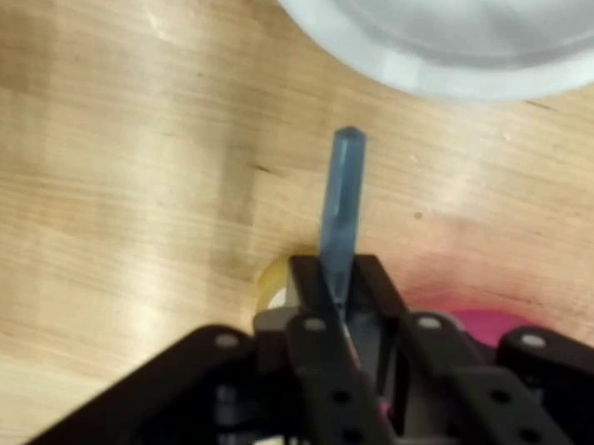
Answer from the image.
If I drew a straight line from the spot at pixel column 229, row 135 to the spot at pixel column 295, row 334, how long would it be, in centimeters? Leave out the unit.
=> 11
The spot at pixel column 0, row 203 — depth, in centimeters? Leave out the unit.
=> 23
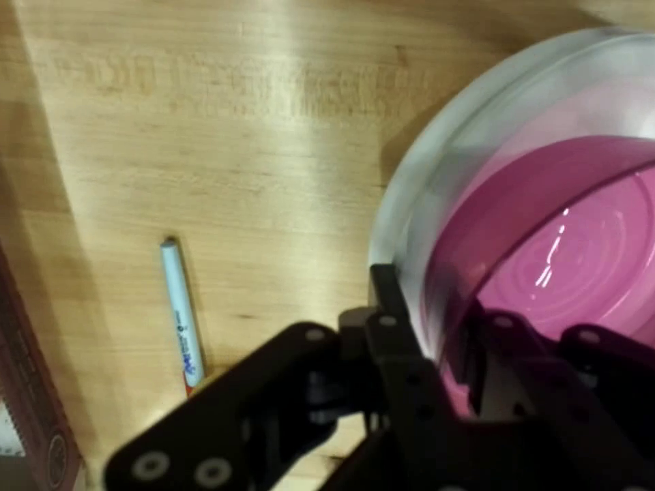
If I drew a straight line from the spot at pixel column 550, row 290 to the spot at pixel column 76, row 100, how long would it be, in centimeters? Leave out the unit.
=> 21
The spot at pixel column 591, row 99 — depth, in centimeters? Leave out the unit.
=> 17
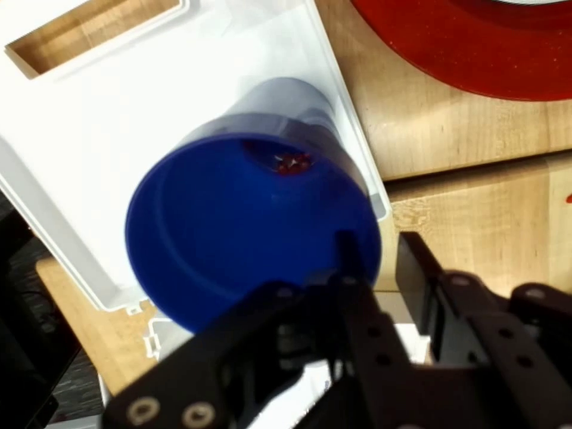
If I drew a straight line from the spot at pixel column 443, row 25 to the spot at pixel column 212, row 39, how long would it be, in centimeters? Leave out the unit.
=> 13
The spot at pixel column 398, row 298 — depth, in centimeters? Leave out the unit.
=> 34
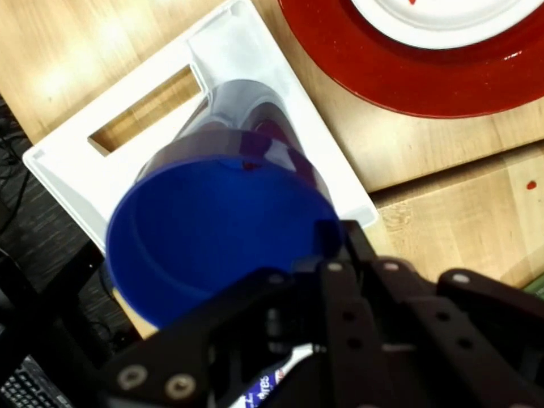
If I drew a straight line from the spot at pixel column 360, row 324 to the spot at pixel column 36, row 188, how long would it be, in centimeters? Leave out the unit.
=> 166
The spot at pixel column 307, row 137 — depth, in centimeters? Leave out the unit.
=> 34
